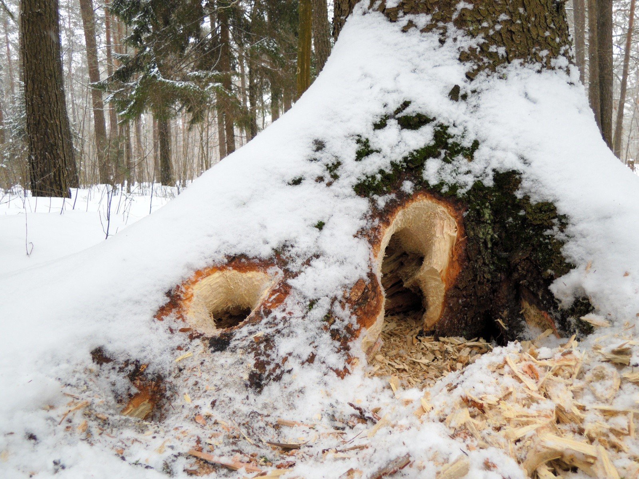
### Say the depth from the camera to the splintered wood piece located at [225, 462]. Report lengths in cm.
49.6 centimeters.

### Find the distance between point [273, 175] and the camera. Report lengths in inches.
28.7 inches.

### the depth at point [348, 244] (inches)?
27.4 inches.

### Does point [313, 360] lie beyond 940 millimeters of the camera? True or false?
False.

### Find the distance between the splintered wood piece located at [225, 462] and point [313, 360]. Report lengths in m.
0.190 meters.

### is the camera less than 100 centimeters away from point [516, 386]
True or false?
True.

